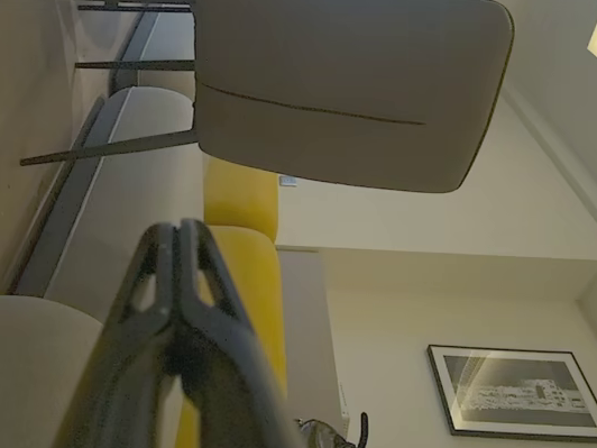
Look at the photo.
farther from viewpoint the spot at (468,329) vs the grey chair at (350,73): the spot at (468,329)
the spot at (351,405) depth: 258.4 centimeters
